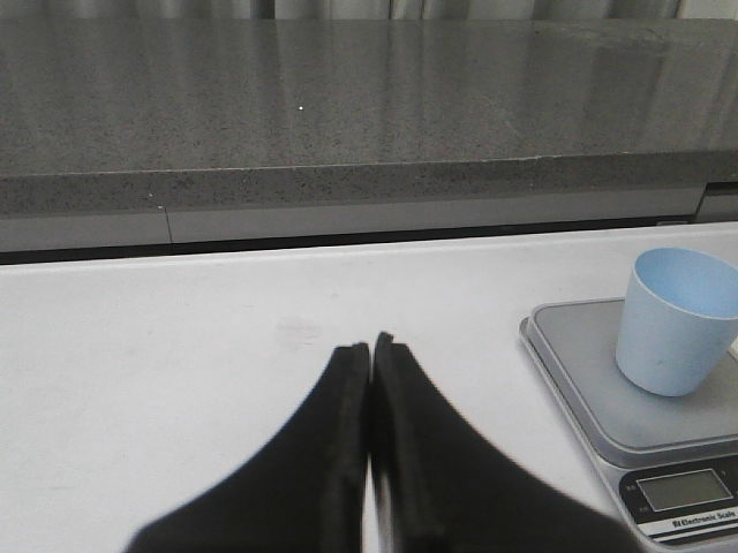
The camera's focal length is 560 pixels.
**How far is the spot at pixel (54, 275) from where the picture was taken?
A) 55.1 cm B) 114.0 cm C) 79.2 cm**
A

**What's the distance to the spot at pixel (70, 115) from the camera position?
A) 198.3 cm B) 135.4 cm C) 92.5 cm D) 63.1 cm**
D

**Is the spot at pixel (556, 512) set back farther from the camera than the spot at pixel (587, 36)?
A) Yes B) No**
B

